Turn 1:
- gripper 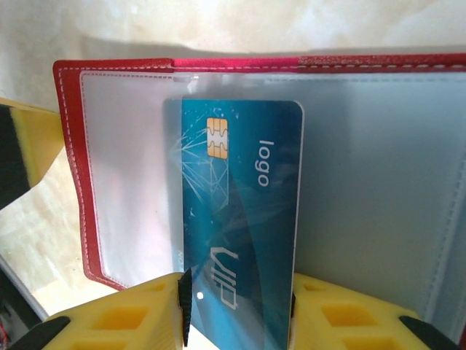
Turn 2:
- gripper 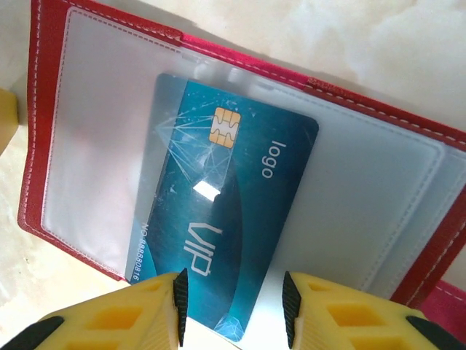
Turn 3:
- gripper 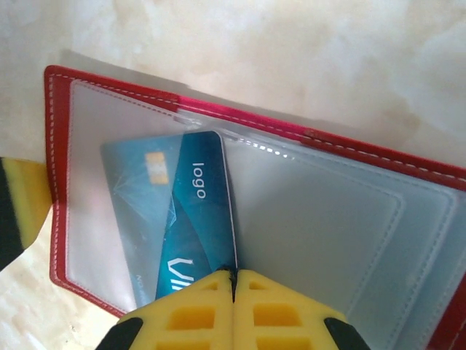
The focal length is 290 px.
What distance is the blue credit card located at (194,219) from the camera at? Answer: 101 millimeters
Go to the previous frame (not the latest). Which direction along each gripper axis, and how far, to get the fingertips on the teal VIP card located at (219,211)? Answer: 5 millimeters left, 17 millimeters up and 19 millimeters forward
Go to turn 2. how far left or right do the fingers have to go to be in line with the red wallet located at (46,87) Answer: 81 millimeters left
